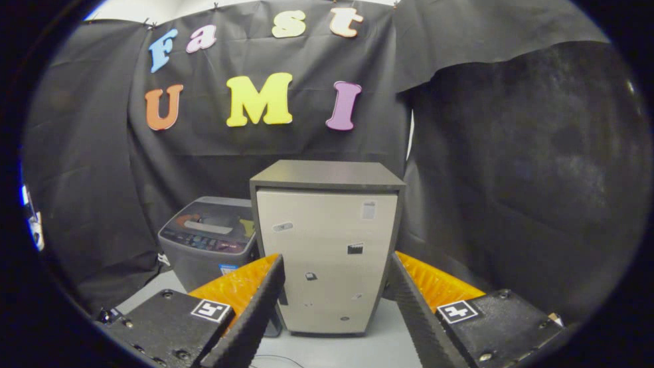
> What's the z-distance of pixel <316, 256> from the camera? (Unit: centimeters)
57.0
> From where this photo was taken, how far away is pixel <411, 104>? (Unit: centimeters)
95.0
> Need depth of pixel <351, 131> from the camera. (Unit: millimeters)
1084
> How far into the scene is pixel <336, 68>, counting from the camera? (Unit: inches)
37.6
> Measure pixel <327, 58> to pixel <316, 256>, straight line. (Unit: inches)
40.8
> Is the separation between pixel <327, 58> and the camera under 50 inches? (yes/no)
Yes.
